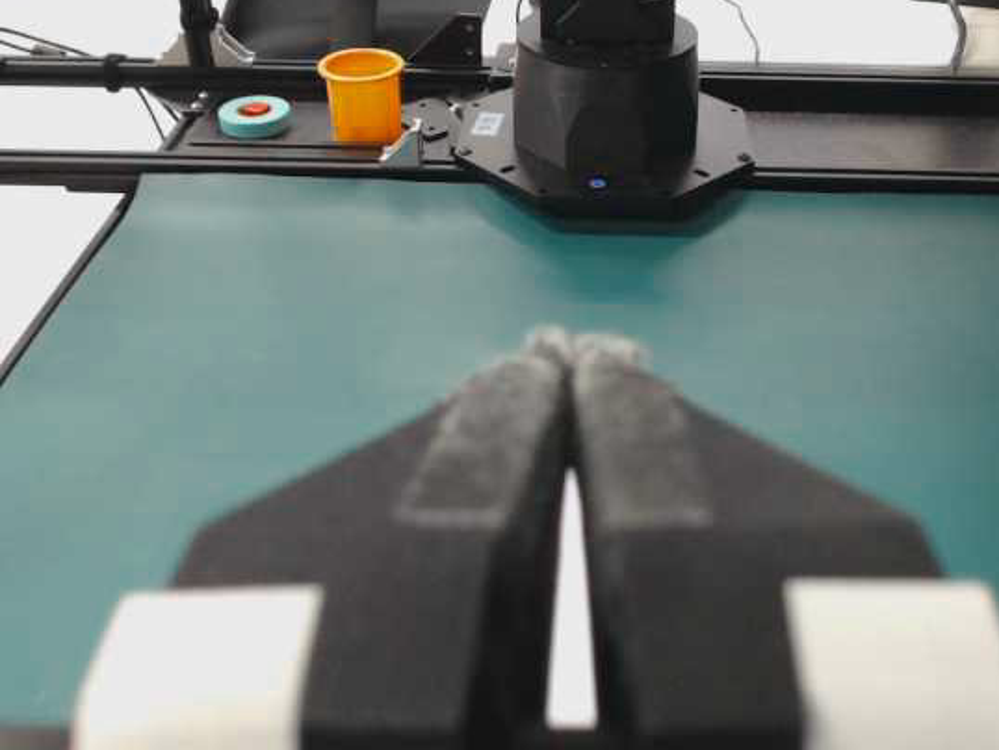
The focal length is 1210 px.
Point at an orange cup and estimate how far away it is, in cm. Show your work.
Position in the image: (363, 93)
Endpoints: (327, 96), (402, 96)
Span in pixels = 402 - 327 = 75 px
Actual span ≈ 5.4 cm
Depth = focal length · actual span / span in pixels = 1210 · 5.4 / 75 = 87.1 cm
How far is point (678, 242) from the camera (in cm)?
78.9
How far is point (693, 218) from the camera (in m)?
0.82
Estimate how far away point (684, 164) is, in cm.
82.8
